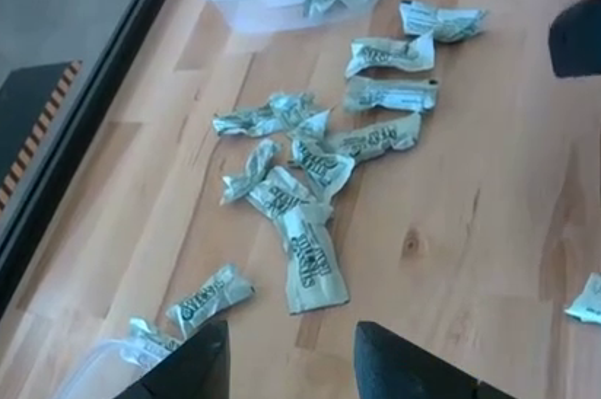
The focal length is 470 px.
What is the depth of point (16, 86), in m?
2.229
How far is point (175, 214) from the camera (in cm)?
32.6
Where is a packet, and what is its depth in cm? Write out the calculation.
Position in the image: (225, 290)
Endpoints: (179, 326), (242, 277)
Size in pixels = √((242 - 179)² + (326 - 277)²) = 80 px
Physical size ≈ 4.6 cm
Depth = focal length × physical size / size in pixels = 470 × 4.6 / 80 = 27.0 cm
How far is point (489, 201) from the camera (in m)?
0.244
